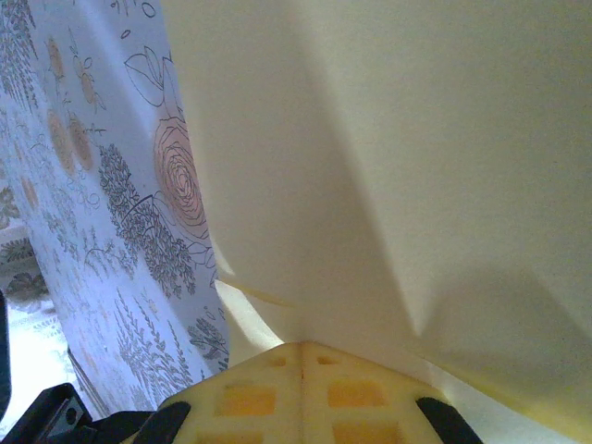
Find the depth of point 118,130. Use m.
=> 0.140 m.
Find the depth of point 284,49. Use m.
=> 0.067 m.
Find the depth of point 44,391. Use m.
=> 0.142 m.
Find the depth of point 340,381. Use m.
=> 0.071 m.
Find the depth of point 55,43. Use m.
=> 0.163 m.
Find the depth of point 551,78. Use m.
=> 0.041 m.
